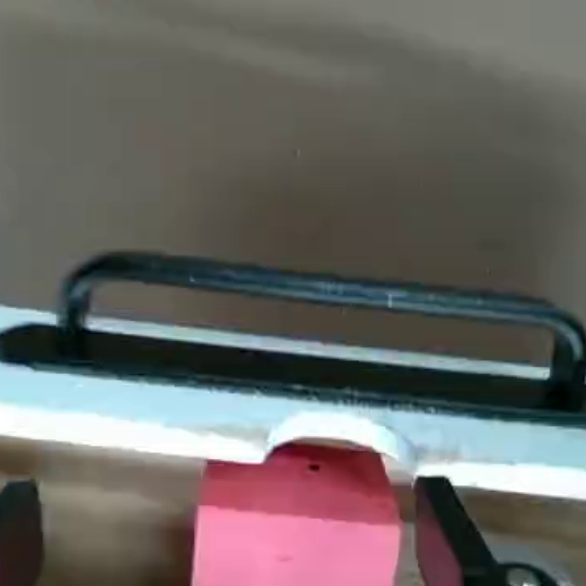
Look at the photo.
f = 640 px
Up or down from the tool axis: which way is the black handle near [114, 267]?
up

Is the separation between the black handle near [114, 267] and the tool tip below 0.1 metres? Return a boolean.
true

